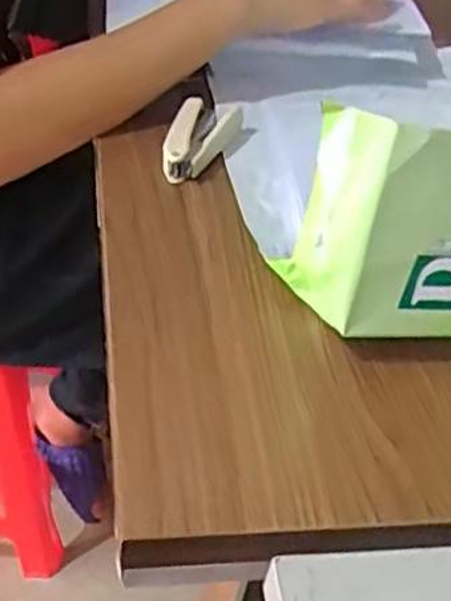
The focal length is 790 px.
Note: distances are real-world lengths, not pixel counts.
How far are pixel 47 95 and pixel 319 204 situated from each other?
260 millimetres

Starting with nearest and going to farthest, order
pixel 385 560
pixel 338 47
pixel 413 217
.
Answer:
1. pixel 385 560
2. pixel 413 217
3. pixel 338 47

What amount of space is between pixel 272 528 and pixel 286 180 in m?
0.30

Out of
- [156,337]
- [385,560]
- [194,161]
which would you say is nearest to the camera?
[385,560]

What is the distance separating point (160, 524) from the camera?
0.34 m

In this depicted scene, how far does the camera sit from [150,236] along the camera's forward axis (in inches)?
19.65

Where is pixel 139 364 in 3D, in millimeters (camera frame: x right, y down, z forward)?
(-46, 35, 419)

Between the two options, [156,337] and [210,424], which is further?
[156,337]

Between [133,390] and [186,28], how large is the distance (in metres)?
0.33

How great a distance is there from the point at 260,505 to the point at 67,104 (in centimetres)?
34.6

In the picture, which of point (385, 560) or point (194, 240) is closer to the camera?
point (385, 560)

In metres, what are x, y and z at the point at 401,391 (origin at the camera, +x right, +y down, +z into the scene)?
(0.095, 0.050, 0.426)

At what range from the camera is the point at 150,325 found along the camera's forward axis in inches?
17.27

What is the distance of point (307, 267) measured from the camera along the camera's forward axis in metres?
0.41

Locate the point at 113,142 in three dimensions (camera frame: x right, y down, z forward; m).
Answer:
(-0.085, -0.119, 0.604)

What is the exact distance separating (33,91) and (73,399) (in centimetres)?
57.9

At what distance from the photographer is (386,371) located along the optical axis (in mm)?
436

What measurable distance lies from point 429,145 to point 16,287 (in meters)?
0.49

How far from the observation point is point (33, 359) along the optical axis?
80.8 cm

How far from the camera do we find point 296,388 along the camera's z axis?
0.41 metres

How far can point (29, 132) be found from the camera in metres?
0.57

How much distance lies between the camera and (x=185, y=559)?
0.35 meters

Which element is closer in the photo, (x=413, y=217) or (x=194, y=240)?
(x=413, y=217)
